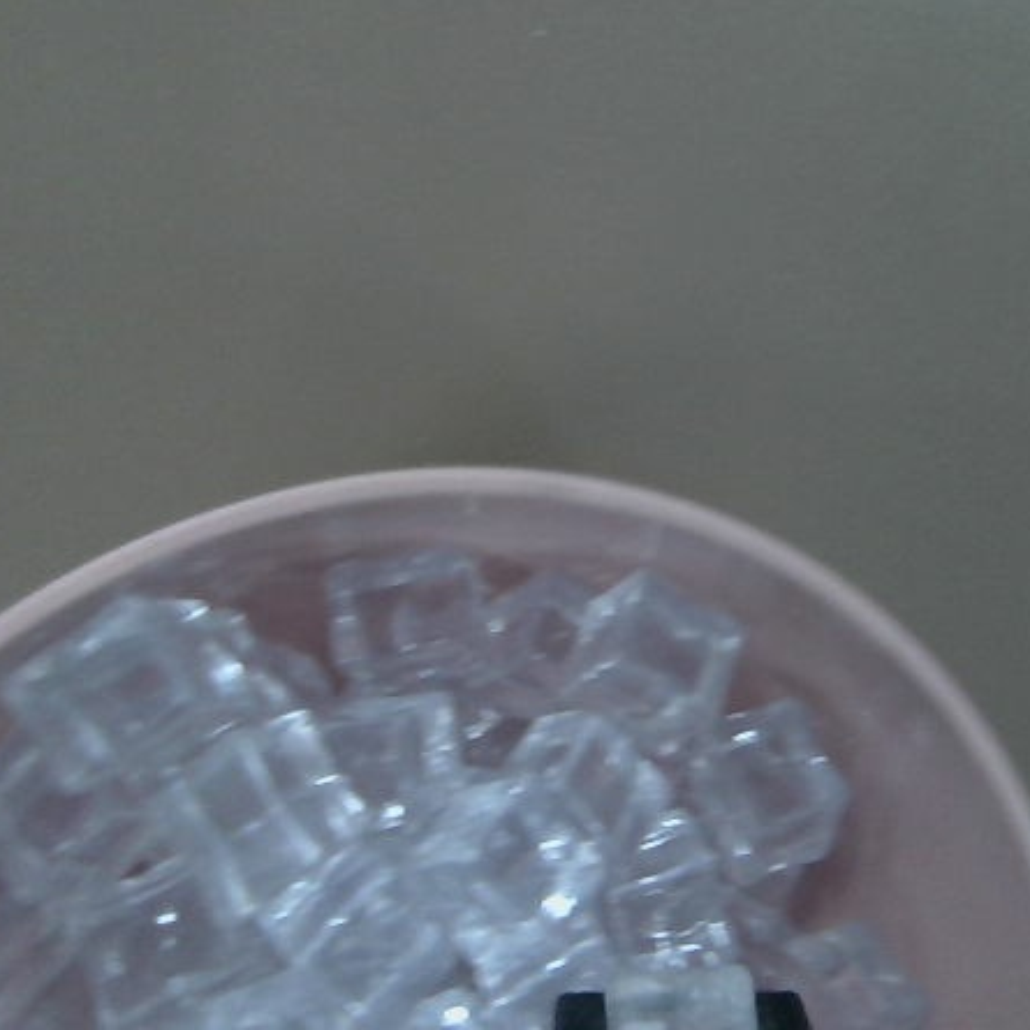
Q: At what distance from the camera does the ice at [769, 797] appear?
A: I'd estimate 199 millimeters.
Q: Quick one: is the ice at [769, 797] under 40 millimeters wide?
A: Yes.
